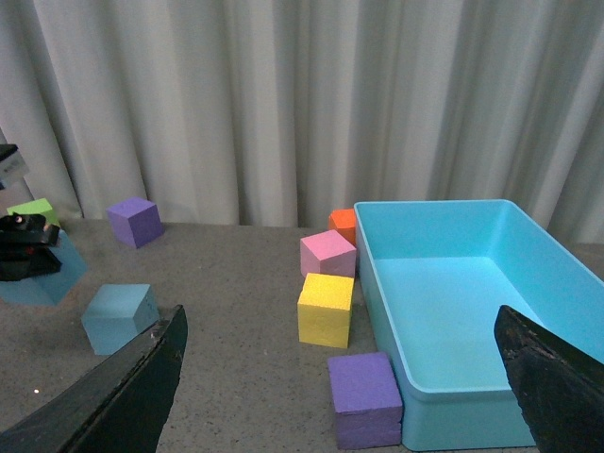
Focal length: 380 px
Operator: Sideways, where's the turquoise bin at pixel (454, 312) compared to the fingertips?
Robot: 19.2 centimeters to the right
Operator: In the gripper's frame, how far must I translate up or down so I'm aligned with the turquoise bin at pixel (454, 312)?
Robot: 27.3 centimeters down
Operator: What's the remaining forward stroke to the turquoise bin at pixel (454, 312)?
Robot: 30.0 centimeters
